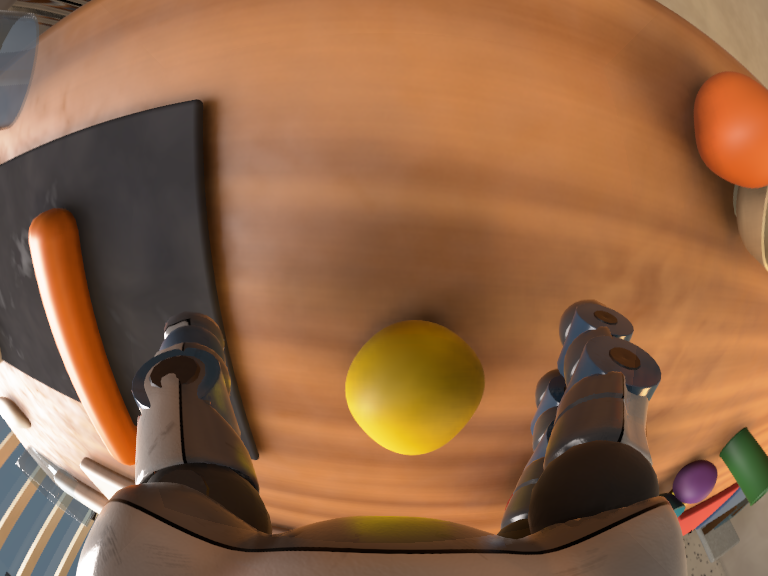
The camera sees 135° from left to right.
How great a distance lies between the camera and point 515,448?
0.189 m

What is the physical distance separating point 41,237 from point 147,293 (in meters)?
0.074

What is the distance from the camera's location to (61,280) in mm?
117

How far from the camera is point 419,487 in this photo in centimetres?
21.0

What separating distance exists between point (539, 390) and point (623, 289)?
7.8cm

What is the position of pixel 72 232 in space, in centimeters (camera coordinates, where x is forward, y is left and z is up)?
(11.9, 17.2, 3.1)

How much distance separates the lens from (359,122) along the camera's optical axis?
112mm

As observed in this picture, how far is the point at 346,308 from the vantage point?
0.146 meters

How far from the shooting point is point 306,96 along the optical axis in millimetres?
108

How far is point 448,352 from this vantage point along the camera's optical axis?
10.9 centimetres

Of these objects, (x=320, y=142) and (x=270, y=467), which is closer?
(x=320, y=142)

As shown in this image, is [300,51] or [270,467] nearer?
[300,51]

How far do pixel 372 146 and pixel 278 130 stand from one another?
38mm

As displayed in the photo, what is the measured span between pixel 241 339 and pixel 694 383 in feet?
1.073

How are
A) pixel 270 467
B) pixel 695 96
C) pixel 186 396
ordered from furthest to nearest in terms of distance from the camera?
pixel 270 467 > pixel 695 96 > pixel 186 396

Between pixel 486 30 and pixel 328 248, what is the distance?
112 millimetres

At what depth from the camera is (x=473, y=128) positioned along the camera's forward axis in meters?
0.111

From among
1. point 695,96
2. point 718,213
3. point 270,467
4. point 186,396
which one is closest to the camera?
point 186,396

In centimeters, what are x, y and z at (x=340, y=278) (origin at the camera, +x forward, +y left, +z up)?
(14.0, 1.9, 0.4)

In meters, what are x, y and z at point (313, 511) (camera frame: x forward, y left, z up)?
(0.238, 0.063, -0.199)

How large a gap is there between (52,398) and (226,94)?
0.392m

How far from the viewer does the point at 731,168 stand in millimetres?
74

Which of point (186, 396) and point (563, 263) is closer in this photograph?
point (186, 396)
